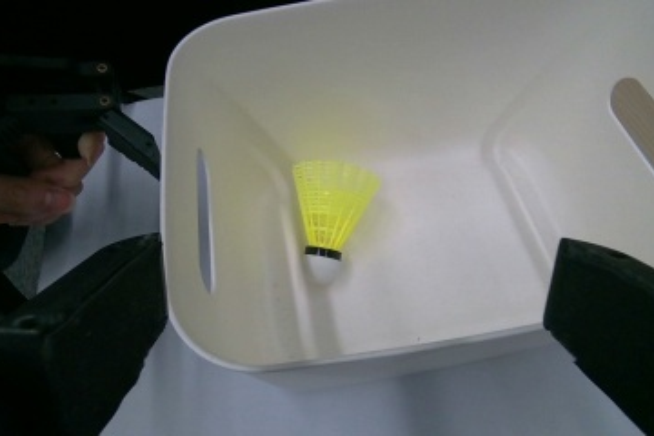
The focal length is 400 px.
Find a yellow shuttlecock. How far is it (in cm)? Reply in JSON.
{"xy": [331, 213], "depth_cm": 27.2}
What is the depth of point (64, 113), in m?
0.200
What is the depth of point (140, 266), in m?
0.079
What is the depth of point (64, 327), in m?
0.057
